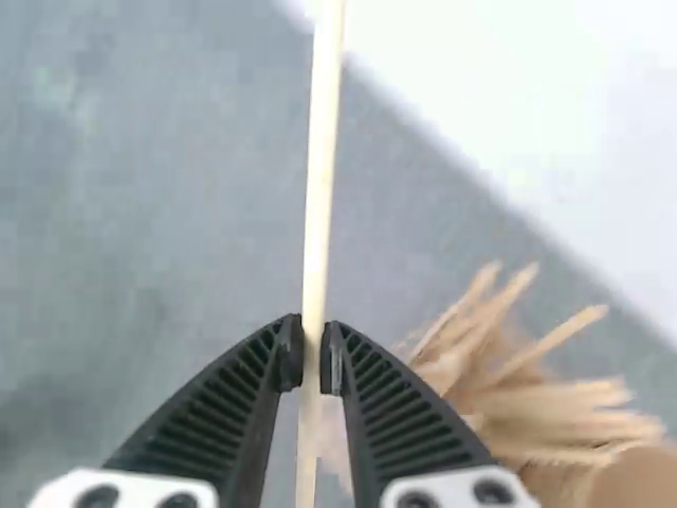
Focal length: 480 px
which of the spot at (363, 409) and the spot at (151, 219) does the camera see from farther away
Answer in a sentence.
The spot at (151, 219) is more distant.
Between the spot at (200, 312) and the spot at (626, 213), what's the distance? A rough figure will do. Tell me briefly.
Somewhere around 33 centimeters.
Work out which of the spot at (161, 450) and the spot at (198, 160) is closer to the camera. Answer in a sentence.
The nearer one is the spot at (161, 450).
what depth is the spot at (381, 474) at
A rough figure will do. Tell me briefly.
Depth: 8 centimeters.
